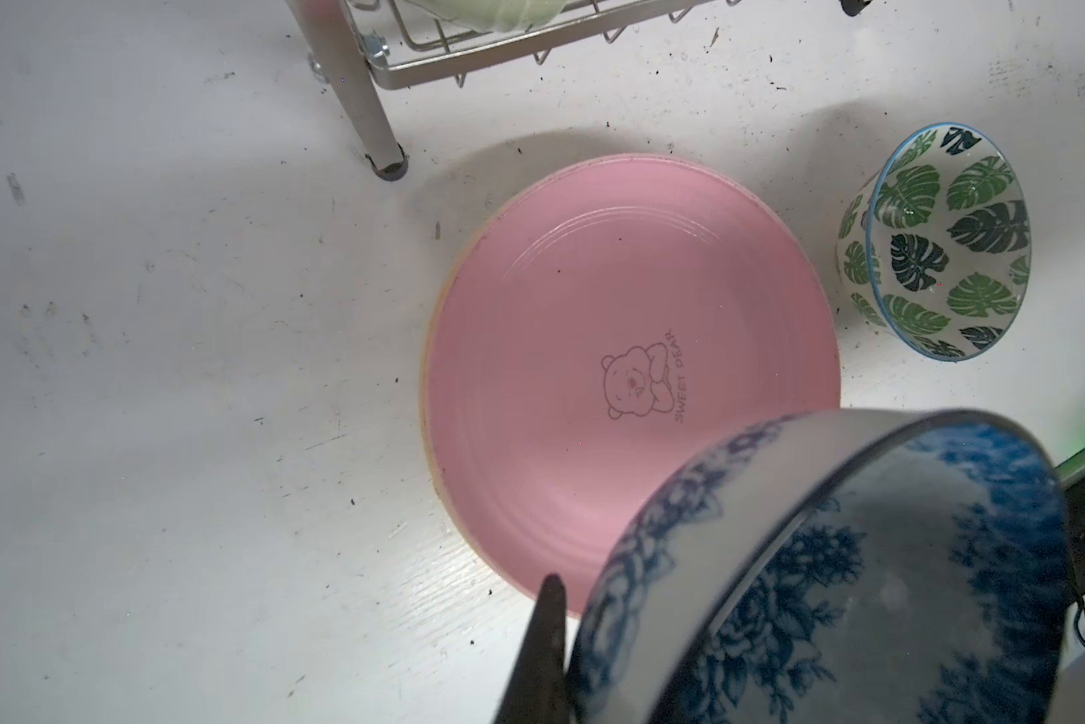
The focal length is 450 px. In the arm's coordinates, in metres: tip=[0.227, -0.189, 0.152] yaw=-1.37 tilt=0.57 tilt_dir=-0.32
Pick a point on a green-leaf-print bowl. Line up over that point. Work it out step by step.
Green-leaf-print bowl: at (946, 244)
Spot straight below the gripper: (500, 461)
Error right in the picture ~ 0.285 m
Error up in the picture ~ 0.109 m
Picture right, in the arm's axes = (cos(yaw), sin(yaw)) = (cos(-1.37), sin(-1.37)) = (0.199, -0.980)
Picture up, in the arm's axes = (-sin(yaw), cos(yaw)) = (0.980, 0.199)
Move = error right * picture right + error up * picture up = 0.285 * (0.199, -0.980) + 0.109 * (0.980, 0.199) = (0.164, -0.258) m
Target = tip + move = (0.227, -0.189) + (0.164, -0.258) = (0.391, -0.447) m
Distance to move = sqrt(0.164**2 + (-0.258)**2) = 0.306 m
Already lined up (within 0.02 m)? 0.306 >= 0.02, so no
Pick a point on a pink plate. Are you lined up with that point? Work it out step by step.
Pink plate: at (606, 362)
Spot straight below the gripper: (500, 461)
Error right in the picture ~ 0.053 m
Error up in the picture ~ 0.041 m
Picture right, in the arm's axes = (cos(yaw), sin(yaw)) = (cos(-1.37), sin(-1.37)) = (0.199, -0.980)
Picture up, in the arm's axes = (-sin(yaw), cos(yaw)) = (0.980, 0.199)
Move = error right * picture right + error up * picture up = 0.053 * (0.199, -0.980) + 0.041 * (0.980, 0.199) = (0.051, -0.044) m
Target = tip + move = (0.227, -0.189) + (0.051, -0.044) = (0.278, -0.233) m
Distance to move = sqrt(0.051**2 + (-0.044)**2) = 0.067 m
Lined up (within 0.02 m)? 0.067 >= 0.02, so no
